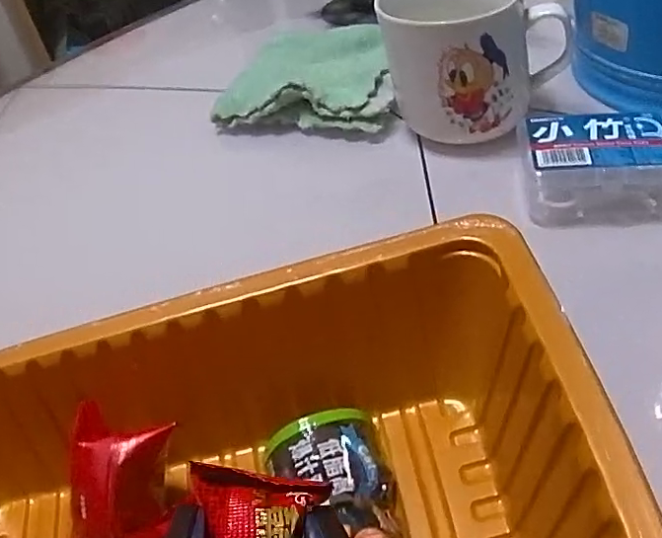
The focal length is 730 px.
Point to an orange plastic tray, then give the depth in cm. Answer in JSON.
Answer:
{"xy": [552, 345], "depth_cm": 22.1}

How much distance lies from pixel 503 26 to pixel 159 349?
0.798 ft

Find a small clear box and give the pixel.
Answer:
[602, 163]

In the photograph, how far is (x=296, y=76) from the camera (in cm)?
47.5

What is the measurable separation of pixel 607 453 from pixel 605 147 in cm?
20.3

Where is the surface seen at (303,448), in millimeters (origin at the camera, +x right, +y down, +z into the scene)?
(-10, 66, 268)

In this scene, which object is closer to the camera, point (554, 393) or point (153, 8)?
point (554, 393)

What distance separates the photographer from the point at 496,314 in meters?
0.26

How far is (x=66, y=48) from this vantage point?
3.779 feet

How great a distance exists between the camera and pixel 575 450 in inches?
7.91

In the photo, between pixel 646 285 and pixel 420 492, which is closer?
pixel 420 492

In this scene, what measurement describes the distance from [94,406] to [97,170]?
266mm

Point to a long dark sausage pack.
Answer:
(335, 464)

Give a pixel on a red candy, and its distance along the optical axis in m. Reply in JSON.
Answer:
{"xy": [113, 474], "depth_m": 0.248}

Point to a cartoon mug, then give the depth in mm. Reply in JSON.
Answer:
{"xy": [459, 64], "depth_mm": 378}

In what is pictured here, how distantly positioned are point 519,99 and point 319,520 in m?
0.33

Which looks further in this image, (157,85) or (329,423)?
(157,85)

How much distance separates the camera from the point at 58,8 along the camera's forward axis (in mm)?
1308

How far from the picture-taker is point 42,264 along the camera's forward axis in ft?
1.41

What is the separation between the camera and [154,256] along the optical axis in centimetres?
40.9

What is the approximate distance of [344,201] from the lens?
410 mm

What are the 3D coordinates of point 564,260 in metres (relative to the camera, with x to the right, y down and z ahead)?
(0.113, -0.006, 0.344)
